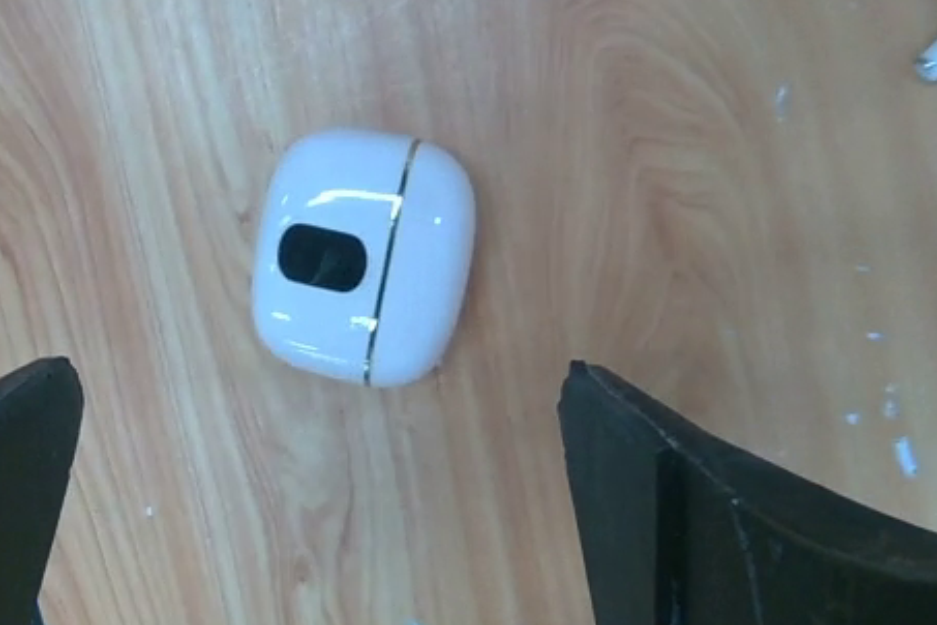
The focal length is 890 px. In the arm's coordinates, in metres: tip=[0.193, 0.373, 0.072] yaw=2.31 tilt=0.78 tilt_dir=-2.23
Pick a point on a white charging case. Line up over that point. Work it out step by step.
White charging case: pixel (369, 212)
Where the gripper would land: (346, 347)
Offset right in the picture ≈ 0.005 m
Offset up in the picture ≈ 0.028 m
Picture right, in the arm's axes = (cos(yaw), sin(yaw)) = (cos(2.31), sin(2.31)) = (-0.674, 0.739)
Picture up, in the arm's axes = (-sin(yaw), cos(yaw)) = (-0.739, -0.674)
Move = offset right · picture right + offset up · picture up = 0.005 · (-0.674, 0.739) + 0.028 · (-0.739, -0.674) = (-0.024, -0.015) m
New position = tip + move = (0.193, 0.373) + (-0.024, -0.015) = (0.169, 0.358) m
Length of the move = √((-0.024)² + (-0.015)²) = 0.028 m
Lined up before the move (within 0.02 m)? 0.028 ≥ 0.02, so no
